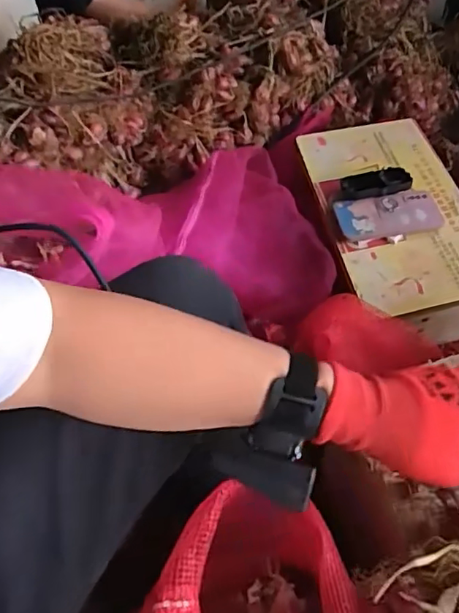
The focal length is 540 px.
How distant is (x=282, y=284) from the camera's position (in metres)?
0.812

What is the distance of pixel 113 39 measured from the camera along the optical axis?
1.064 m

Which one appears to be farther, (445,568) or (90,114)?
(90,114)

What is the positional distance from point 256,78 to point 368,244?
17.04 inches

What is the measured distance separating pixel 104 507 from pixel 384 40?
109.1 cm

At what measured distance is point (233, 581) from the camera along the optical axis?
539 mm

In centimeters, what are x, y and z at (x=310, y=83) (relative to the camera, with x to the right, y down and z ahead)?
(16.5, -45.1, 101.9)

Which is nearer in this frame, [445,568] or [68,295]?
[68,295]

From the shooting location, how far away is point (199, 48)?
40.64 inches

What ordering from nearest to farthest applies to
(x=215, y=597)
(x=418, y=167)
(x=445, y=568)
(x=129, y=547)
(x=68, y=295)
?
(x=68, y=295)
(x=445, y=568)
(x=215, y=597)
(x=129, y=547)
(x=418, y=167)

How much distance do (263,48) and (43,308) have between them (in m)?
0.856

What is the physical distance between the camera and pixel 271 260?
838 mm

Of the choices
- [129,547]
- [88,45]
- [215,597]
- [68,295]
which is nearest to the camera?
[68,295]

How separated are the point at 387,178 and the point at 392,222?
0.256ft

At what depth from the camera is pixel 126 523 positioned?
1.426 feet

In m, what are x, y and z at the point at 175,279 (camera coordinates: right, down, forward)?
(-0.042, -0.025, 0.445)

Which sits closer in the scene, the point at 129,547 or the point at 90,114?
the point at 129,547

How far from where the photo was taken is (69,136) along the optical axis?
0.949 m

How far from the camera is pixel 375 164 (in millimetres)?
885

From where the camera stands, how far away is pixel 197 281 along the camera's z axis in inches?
17.64

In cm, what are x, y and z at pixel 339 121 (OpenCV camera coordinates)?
(22.6, -37.8, 103.1)

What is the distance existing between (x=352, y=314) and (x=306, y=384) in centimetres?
33.4

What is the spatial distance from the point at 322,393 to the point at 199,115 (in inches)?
31.00
